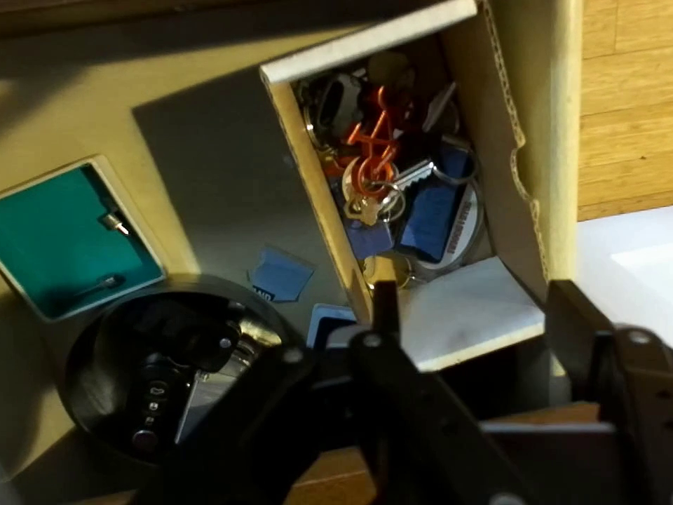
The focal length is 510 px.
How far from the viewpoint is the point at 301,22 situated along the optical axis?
9.89 inches

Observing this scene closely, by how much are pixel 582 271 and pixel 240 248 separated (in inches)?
41.26

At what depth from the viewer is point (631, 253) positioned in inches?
46.57

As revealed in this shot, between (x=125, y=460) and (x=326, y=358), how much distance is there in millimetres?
266

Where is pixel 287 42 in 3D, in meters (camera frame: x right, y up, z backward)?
(-0.024, 0.103, -0.255)

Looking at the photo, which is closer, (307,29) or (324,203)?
(324,203)

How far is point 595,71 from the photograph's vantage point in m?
1.232

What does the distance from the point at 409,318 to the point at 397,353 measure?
14.9cm

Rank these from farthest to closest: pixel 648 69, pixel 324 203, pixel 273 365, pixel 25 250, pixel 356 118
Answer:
pixel 648 69, pixel 25 250, pixel 356 118, pixel 324 203, pixel 273 365

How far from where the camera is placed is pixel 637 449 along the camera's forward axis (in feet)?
0.250

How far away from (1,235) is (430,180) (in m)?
0.219

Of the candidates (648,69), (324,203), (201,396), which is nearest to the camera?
(324,203)

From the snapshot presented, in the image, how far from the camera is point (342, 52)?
180 mm

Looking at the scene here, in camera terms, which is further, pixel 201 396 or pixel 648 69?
pixel 648 69

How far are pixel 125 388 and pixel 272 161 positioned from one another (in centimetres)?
17.0

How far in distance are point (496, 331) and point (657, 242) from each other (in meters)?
1.220

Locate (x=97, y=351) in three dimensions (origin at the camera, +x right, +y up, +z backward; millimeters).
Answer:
(-137, -57, -310)

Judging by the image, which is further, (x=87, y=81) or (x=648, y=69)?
(x=648, y=69)

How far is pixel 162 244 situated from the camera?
295 millimetres

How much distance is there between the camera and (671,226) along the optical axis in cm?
127.4

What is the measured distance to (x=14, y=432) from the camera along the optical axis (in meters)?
0.277

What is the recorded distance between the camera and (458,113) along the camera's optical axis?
0.259 metres

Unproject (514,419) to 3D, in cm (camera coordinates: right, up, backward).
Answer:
(8.1, -7.6, -22.9)
